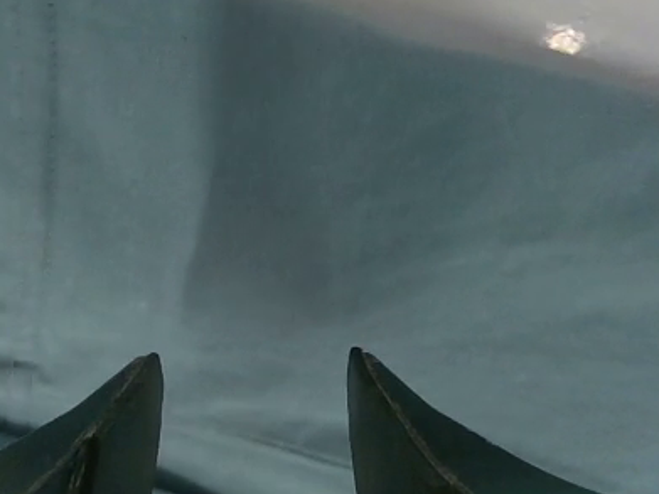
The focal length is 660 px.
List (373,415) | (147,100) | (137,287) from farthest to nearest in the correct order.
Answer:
(137,287) → (147,100) → (373,415)

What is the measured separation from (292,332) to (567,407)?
0.07m

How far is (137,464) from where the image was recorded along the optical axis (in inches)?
4.46

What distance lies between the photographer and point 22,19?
131mm

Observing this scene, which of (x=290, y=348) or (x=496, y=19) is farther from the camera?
(x=290, y=348)

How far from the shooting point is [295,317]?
0.17m

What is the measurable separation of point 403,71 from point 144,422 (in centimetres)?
8.5

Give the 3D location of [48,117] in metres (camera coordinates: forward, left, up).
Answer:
(0.142, 0.062, 0.029)

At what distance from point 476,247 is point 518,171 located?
0.02m

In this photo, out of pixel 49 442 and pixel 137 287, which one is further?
pixel 137 287

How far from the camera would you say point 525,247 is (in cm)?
15.4

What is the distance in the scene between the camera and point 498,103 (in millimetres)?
137

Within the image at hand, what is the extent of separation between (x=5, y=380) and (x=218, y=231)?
0.285ft

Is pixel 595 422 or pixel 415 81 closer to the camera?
pixel 415 81

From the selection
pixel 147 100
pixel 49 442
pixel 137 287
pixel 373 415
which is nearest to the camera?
pixel 49 442

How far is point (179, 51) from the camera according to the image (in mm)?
134

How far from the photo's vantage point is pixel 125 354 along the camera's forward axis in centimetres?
17.5

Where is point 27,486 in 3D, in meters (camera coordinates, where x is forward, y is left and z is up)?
(0.072, 0.035, -0.028)

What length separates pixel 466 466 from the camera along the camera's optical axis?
85mm

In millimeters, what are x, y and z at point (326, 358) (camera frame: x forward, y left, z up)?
(175, 1, -30)

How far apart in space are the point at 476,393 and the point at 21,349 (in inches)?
4.97

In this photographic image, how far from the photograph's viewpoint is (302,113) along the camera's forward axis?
0.466 feet
